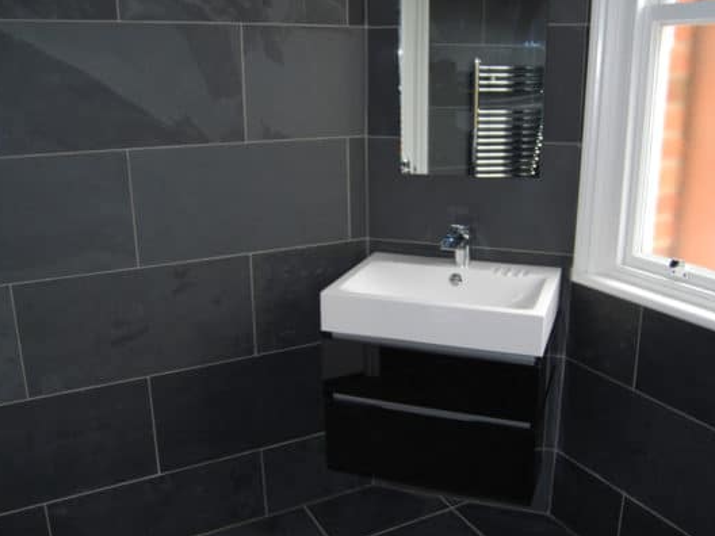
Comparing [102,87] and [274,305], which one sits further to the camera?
[274,305]

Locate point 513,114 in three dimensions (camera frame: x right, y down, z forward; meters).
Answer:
(0.48, -0.47, 2.18)

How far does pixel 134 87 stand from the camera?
6.57ft

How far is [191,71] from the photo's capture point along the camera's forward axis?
2063 millimetres

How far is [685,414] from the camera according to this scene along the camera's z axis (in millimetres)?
1878

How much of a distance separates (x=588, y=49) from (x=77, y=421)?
1.88m

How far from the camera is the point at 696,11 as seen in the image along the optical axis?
1838mm

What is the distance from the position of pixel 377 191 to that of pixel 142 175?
2.58 ft

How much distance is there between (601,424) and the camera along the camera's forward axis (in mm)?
2194

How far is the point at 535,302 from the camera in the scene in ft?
6.70

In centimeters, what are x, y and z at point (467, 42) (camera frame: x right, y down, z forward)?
(34, -69, 217)

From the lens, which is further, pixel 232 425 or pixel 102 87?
pixel 232 425

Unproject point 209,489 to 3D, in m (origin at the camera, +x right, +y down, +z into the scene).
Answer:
(-0.50, 0.74, 2.37)

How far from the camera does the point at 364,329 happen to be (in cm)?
201

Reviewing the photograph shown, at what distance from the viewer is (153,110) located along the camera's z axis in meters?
2.04

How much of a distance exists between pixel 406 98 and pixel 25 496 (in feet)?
5.57

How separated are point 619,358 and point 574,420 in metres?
0.33

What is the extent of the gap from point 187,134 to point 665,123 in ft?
4.54

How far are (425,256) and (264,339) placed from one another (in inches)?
24.2

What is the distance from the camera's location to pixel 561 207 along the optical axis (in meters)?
2.22
